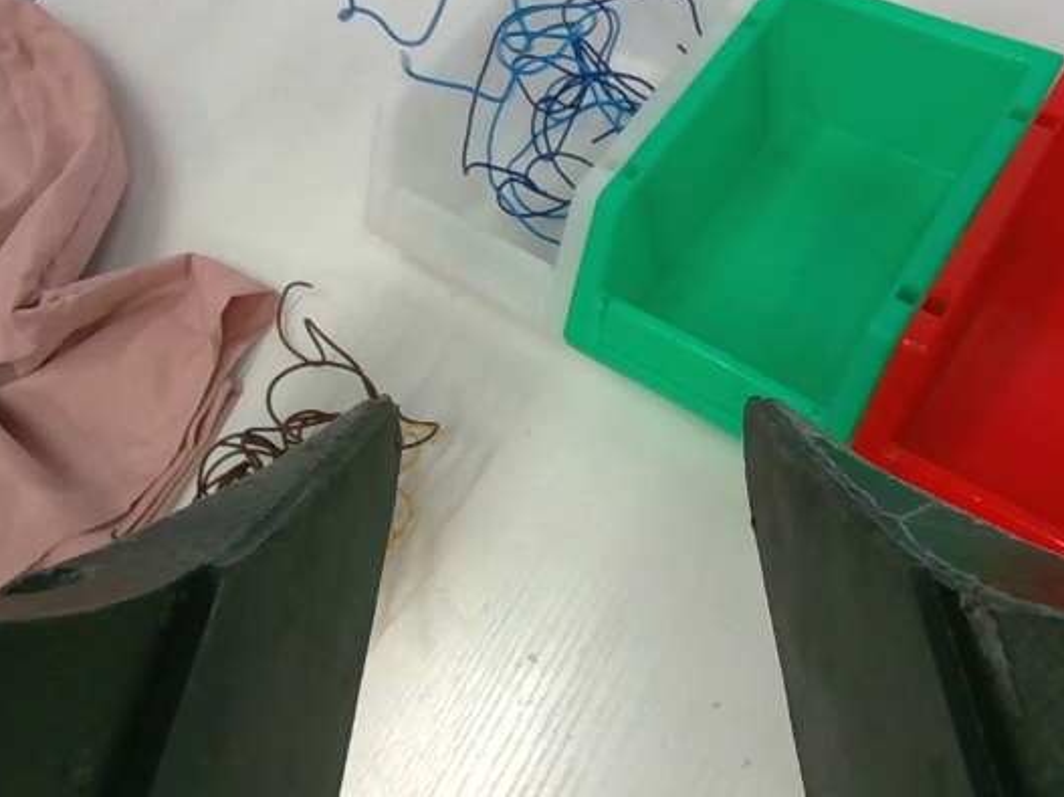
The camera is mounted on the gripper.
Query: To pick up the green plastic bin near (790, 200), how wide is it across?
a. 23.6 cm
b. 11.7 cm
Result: b.
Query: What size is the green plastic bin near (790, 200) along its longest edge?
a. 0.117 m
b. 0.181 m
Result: b.
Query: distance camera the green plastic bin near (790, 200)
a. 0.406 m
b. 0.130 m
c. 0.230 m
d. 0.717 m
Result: a.
